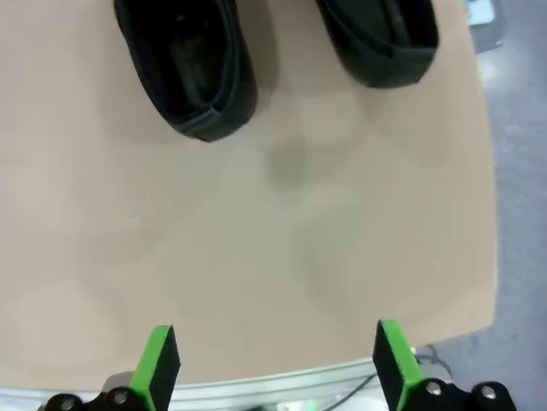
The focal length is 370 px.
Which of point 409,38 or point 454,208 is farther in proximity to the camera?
point 454,208

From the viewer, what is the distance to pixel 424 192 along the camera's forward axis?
307mm

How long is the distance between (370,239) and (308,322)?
10.6 centimetres

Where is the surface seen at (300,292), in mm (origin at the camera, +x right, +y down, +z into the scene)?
(25, 83, 347)

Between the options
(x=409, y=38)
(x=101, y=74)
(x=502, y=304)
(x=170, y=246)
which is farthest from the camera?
(x=502, y=304)

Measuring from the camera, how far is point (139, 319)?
14.69 inches

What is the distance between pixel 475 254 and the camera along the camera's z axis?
0.322 metres

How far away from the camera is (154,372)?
0.348 ft

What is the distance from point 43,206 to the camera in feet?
1.105

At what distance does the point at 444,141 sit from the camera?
291mm

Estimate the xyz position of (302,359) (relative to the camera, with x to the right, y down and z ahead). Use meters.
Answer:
(0.031, 0.165, 0.376)

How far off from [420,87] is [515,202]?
1.175m

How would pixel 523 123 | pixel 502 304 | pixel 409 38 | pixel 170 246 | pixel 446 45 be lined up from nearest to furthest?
pixel 409 38 → pixel 446 45 → pixel 170 246 → pixel 523 123 → pixel 502 304

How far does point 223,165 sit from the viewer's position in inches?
12.29

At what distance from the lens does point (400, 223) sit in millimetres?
318

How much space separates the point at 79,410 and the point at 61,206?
306 mm

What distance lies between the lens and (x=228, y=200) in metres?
0.322

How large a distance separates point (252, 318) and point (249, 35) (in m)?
0.263

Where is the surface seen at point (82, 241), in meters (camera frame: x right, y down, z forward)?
(-0.196, 0.035, 0.347)

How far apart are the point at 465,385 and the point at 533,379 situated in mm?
428

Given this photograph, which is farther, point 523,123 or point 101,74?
point 523,123

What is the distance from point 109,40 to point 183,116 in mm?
151
